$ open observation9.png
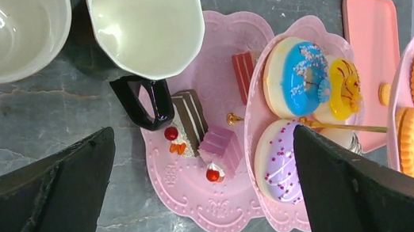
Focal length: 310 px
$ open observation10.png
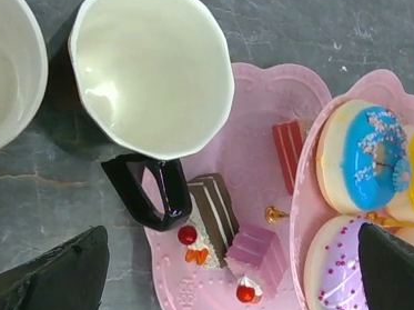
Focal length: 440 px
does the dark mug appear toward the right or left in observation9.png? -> left
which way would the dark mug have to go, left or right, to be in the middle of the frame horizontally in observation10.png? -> right
